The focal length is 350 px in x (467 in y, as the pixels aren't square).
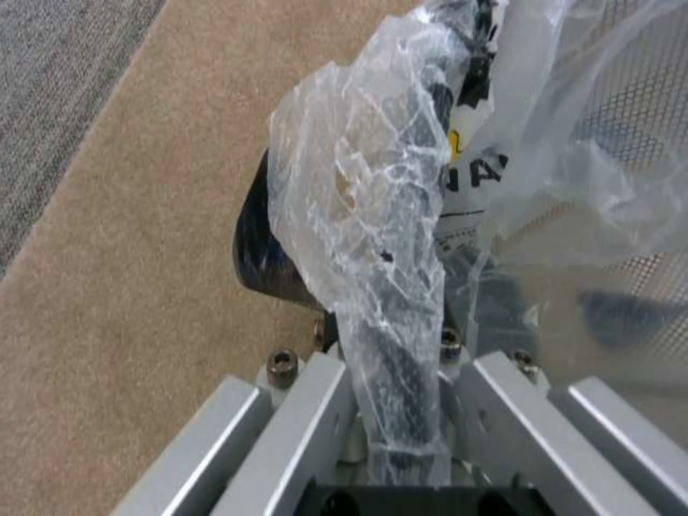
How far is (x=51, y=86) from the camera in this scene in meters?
0.401

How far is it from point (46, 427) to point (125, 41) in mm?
339

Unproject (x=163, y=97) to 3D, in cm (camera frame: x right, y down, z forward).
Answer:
(-21.7, -14.6, 41.8)

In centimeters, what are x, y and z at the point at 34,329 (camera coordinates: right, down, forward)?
(-30.1, 5.0, 33.5)

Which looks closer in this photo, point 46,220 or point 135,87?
point 46,220

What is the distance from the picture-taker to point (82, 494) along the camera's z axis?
0.312 metres

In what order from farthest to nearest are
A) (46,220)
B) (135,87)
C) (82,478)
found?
(135,87), (46,220), (82,478)

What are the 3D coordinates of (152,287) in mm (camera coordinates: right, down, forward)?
(-201, 21, 365)

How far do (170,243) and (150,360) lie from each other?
0.094 meters

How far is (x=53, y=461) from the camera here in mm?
314

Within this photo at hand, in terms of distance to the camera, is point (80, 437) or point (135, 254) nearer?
point (80, 437)

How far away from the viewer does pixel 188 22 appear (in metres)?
0.449

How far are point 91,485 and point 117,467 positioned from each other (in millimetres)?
22

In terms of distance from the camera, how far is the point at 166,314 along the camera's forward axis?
361 mm

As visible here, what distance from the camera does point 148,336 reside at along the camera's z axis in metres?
0.353

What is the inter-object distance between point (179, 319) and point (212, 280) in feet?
0.144

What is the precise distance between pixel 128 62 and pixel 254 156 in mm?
180

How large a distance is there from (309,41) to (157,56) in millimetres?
194

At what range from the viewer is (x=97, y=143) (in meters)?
0.388

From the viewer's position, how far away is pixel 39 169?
0.376 meters

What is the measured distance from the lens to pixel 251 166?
1.372 feet

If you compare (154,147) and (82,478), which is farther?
(154,147)

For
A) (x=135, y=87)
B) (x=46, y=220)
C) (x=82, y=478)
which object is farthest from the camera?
(x=135, y=87)
